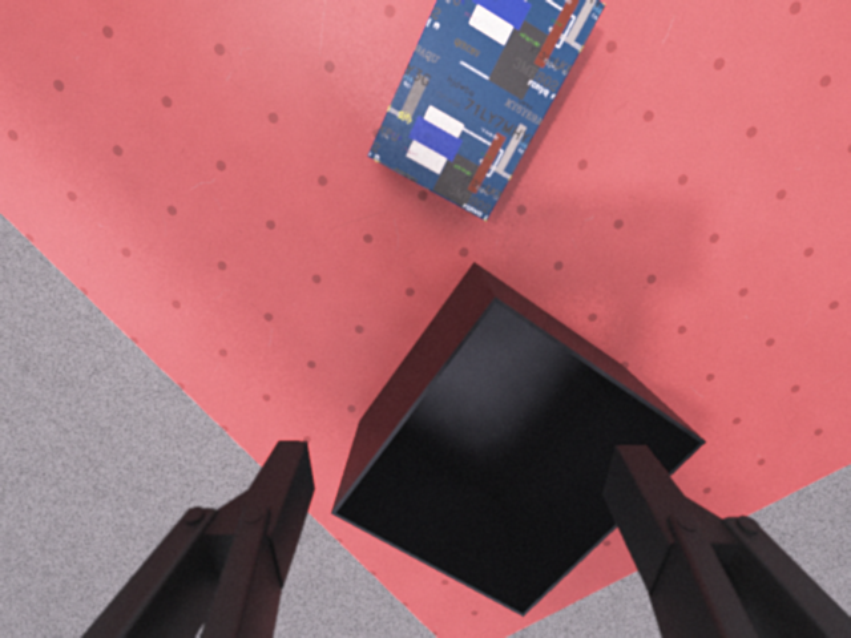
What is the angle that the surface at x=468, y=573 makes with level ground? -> 90°
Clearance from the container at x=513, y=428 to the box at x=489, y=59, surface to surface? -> 2.6 cm
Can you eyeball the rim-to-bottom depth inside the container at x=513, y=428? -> 8.2 cm
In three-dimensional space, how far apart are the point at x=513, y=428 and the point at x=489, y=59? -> 21.4 cm
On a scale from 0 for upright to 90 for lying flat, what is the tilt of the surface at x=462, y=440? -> 90°
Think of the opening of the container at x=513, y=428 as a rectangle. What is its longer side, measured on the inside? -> 12.8 cm
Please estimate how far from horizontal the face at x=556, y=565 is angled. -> 90°
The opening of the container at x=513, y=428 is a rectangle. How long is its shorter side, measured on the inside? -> 11.5 cm
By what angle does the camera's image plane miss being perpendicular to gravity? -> 18°
